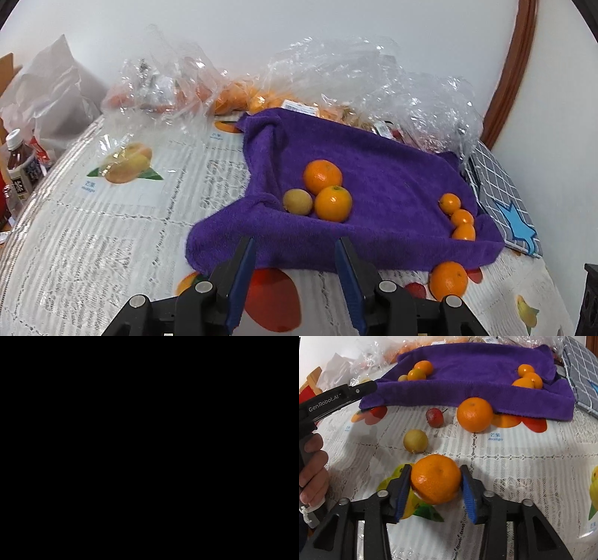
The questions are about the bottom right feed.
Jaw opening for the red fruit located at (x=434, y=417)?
Around 2.0 cm.
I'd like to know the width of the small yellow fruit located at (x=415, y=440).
Around 2.8 cm.
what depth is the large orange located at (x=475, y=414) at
Around 13.4 cm.
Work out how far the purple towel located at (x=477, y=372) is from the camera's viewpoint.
Around 23.0 cm.
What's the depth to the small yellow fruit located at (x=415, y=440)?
Around 14.0 cm.
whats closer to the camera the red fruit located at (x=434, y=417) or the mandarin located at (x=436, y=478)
The mandarin.
